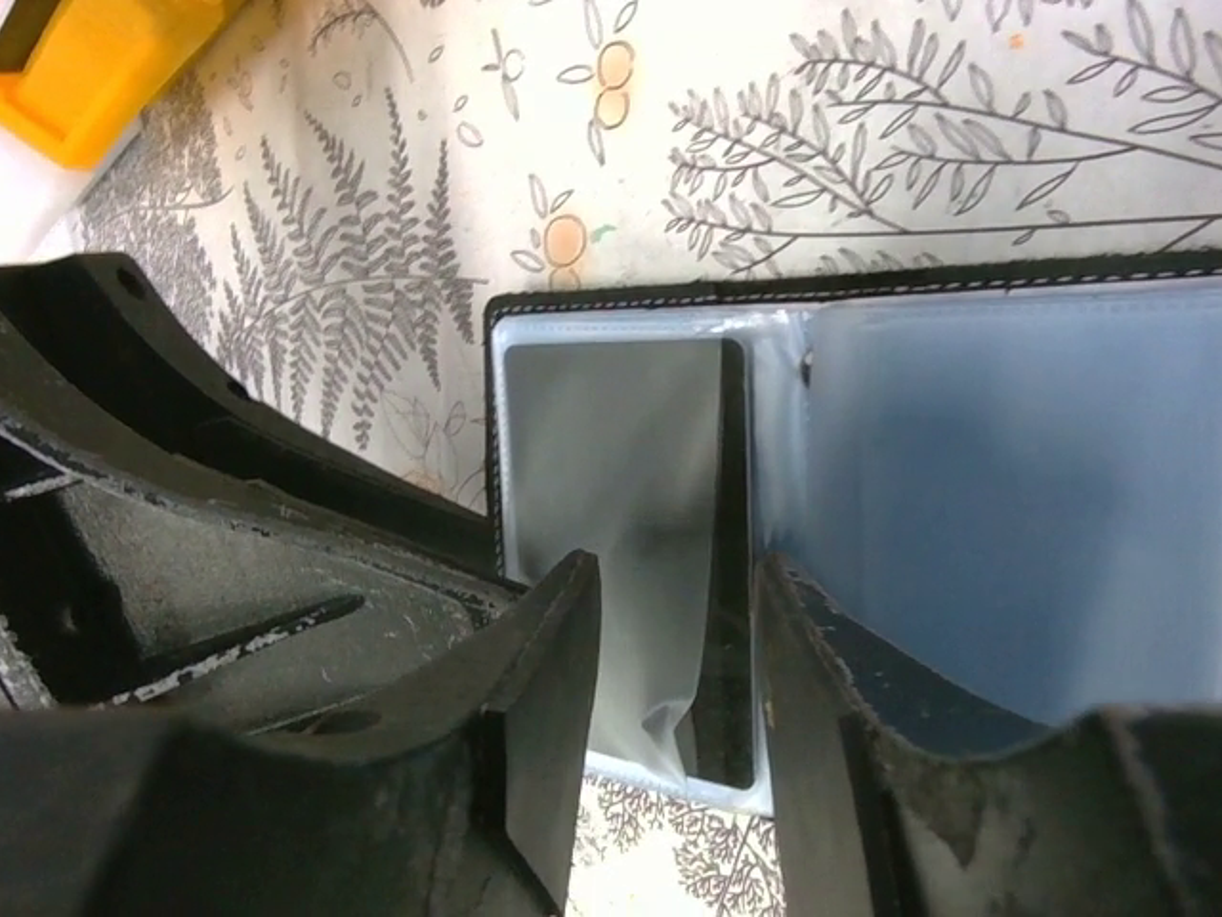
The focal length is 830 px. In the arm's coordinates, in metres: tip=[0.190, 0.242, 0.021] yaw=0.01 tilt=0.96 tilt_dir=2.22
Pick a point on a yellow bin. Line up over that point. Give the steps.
Yellow bin: at (117, 46)
Spot straight below the gripper: (695, 562)
Error right in the image: about -0.187 m
Error up in the image: about 0.125 m
Image right, in the arm's axes = (cos(yaw), sin(yaw)) = (cos(0.01), sin(0.01)) = (1.000, 0.010)
Image up, in the arm's axes = (-sin(yaw), cos(yaw)) = (-0.010, 1.000)
Move = error right * image right + error up * image up = -0.187 * (1.000, 0.010) + 0.125 * (-0.010, 1.000) = (-0.188, 0.123) m
New position = tip + move = (0.190, 0.242) + (-0.188, 0.123) = (0.002, 0.365) m
Distance to move = sqrt((-0.188)^2 + 0.123^2) = 0.225 m
Lined up already (within 0.02 m)? 0.225 >= 0.02, so no
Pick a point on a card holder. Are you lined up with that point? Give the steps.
Card holder: at (1085, 459)
Spot straight below the gripper: (695, 562)
Error right in the image: about 0.065 m
Error up in the image: about 0.025 m
Image right, in the arm's axes = (cos(yaw), sin(yaw)) = (cos(0.01), sin(0.01)) = (1.000, 0.010)
Image up, in the arm's axes = (-sin(yaw), cos(yaw)) = (-0.010, 1.000)
Move = error right * image right + error up * image up = 0.065 * (1.000, 0.010) + 0.025 * (-0.010, 1.000) = (0.065, 0.026) m
New position = tip + move = (0.190, 0.242) + (0.065, 0.026) = (0.255, 0.268) m
Distance to move = sqrt(0.065^2 + 0.026^2) = 0.070 m
Lined up (within 0.02 m)? 0.070 >= 0.02, so no
